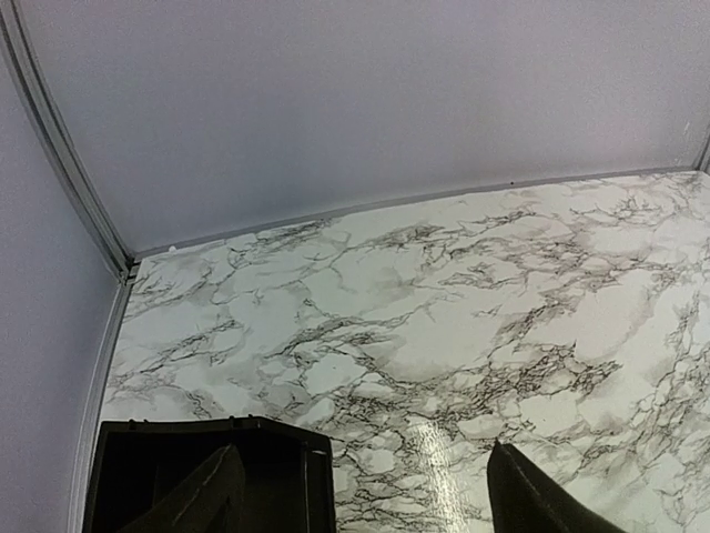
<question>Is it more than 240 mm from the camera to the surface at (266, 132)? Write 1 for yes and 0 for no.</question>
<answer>1</answer>
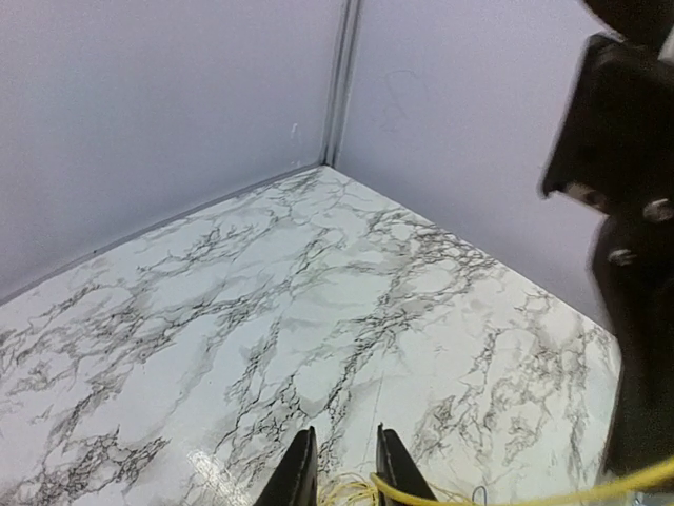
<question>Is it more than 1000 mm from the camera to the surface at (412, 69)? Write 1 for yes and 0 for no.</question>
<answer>0</answer>
